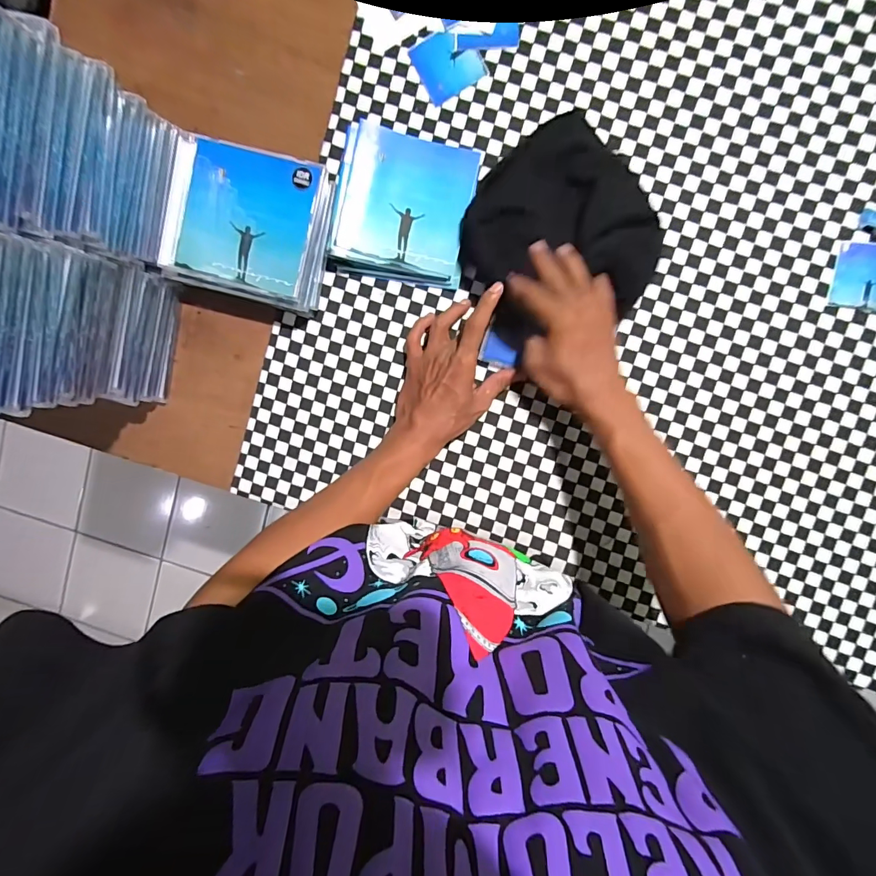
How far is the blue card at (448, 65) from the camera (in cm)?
43.1
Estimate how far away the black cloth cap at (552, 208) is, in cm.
42.9
